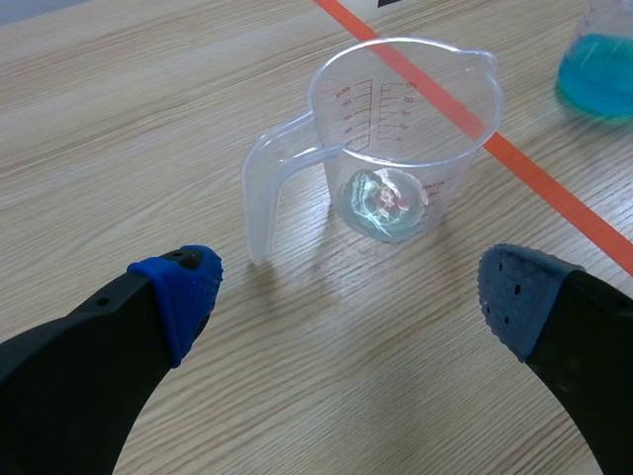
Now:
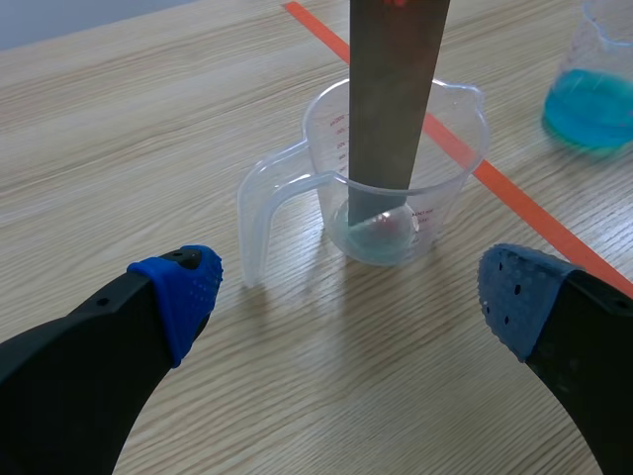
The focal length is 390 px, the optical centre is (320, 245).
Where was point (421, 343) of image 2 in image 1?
[432, 319]
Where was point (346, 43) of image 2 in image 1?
[351, 12]
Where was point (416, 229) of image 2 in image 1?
[426, 202]
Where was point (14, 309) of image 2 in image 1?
[22, 290]
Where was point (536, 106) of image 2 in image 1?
[549, 74]
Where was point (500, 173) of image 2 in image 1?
[512, 145]
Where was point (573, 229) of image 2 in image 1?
[587, 201]
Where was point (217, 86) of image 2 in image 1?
[217, 60]
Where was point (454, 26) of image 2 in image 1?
out of view
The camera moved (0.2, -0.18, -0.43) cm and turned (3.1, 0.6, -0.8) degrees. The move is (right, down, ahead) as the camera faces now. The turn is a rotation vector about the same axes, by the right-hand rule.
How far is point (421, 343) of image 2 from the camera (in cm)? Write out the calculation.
In image 1: (432, 319)
Lens distortion: small
Without the rotation = (432, 319) rotated by (-3.1, -0.6, 0.8) degrees = (428, 342)
Shift in x = 428 − 421 = 7 px, too small to triangulate
Depth ≈ 22.0 cm
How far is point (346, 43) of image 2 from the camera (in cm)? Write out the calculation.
In image 1: (351, 12)
Lens distortion: small
Without the rotation = (351, 12) rotated by (-3.1, -0.6, 0.8) degrees = (349, 40)
Shift in x = 349 − 346 = 3 px, too small to triangulate
Depth ≈ 40.6 cm
